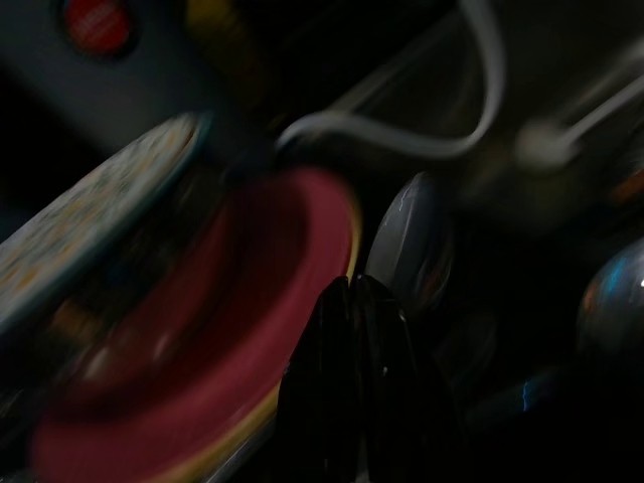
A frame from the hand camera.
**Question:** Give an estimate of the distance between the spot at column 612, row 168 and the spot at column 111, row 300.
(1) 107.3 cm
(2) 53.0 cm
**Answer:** 2

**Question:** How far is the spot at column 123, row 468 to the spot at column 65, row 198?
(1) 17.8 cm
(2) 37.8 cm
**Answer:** 1

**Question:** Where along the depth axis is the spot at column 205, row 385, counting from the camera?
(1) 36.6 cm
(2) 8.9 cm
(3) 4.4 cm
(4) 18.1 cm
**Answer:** 4

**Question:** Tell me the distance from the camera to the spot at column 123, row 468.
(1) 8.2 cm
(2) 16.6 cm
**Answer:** 2

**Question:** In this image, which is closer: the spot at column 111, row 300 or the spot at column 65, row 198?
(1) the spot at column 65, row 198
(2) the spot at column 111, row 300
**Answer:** 2

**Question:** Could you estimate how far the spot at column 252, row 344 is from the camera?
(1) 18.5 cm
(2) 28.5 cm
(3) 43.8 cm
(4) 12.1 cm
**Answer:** 1

